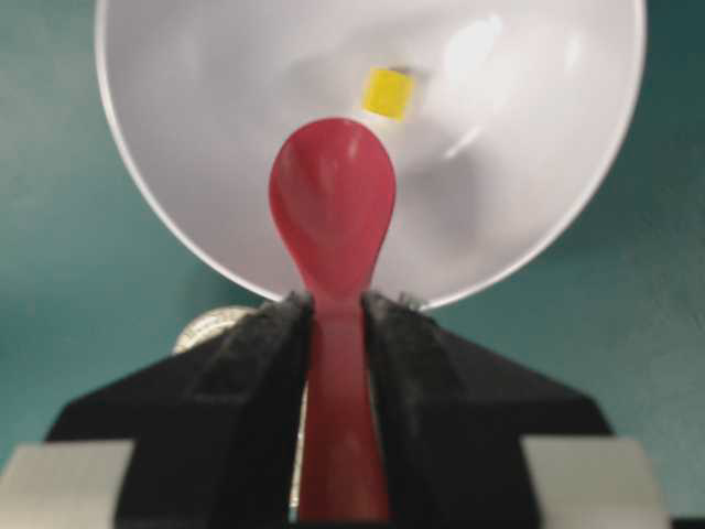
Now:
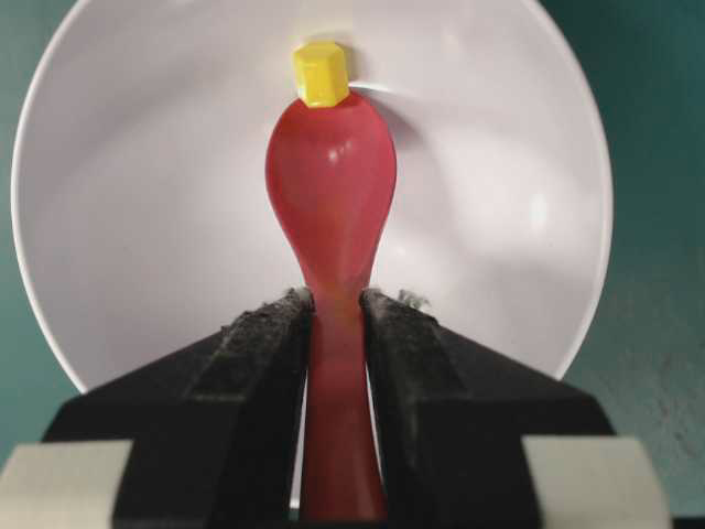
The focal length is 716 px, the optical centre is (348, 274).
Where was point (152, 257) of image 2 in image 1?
[198, 67]
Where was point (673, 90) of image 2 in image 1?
out of view
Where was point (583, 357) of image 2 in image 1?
[623, 163]
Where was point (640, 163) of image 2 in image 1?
out of view
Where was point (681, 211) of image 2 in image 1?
out of view
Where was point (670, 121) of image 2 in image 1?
out of view
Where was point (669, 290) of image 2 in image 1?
out of view
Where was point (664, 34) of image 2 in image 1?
out of view
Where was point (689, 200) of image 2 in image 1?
out of view
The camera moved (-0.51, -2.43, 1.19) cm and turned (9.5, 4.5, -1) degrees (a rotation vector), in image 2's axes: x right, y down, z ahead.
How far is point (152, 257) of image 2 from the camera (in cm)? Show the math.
Same point in image 1: (198, 67)
Lens distortion: small
With the camera's turn undone = (198, 67) rotated by (-9.5, -4.5, 1) degrees = (147, 185)
Parallax in y = 185 - 257 = -72 px
Pixels from centre = 185 - 274 = -89 px
Depth = (focal length * move down - pixels from centre * move ahead) / parallax = (716 * (-2.43) - (-89) * 1.19) / (-72) = (-1739.88 - (-105.91)) / (-72) = -1633.97 / (-72) = 22.7 cm
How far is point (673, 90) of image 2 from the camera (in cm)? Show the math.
Same point in image 1: out of view, so can't triangulate
Estimated depth ~ 23.3 cm
